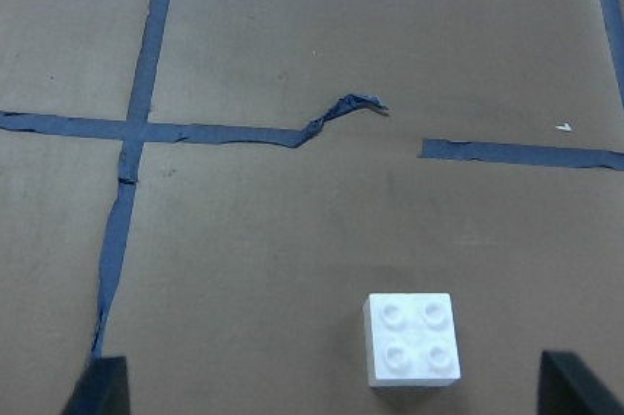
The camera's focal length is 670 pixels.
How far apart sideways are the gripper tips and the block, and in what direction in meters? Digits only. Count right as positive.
0.036
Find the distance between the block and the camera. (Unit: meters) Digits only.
0.250
